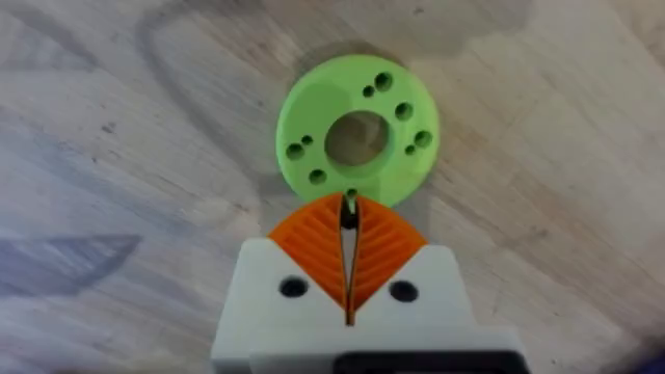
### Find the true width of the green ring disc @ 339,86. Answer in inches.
3.3 inches

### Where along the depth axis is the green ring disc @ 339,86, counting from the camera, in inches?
7.3 inches

